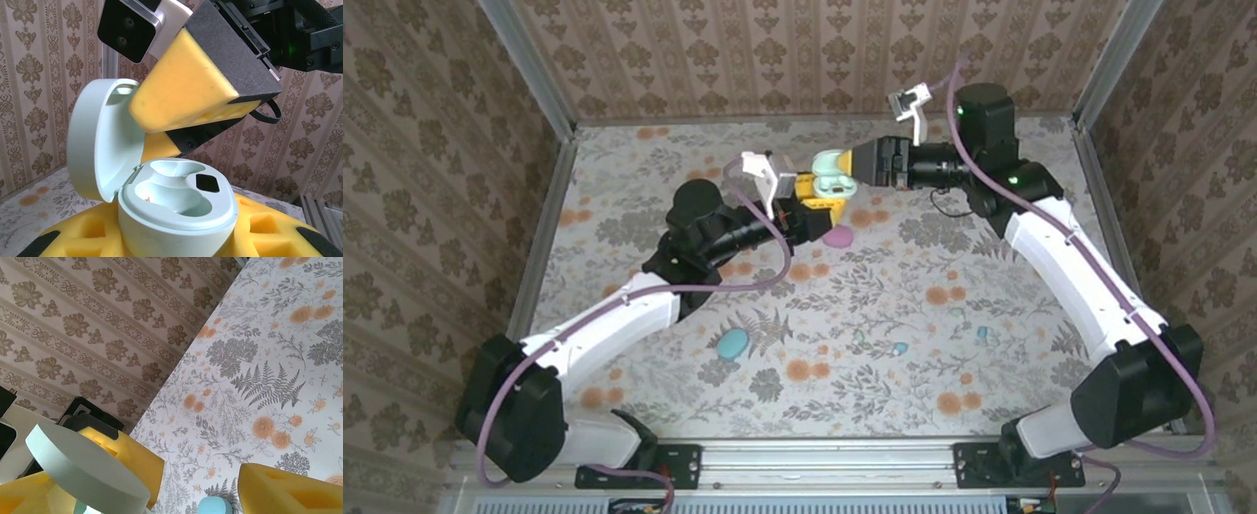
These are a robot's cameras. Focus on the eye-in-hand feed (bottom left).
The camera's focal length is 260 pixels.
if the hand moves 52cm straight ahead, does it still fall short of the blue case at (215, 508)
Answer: No.
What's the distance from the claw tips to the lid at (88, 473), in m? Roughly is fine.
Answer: 0.03m.
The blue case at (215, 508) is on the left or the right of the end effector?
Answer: Right.
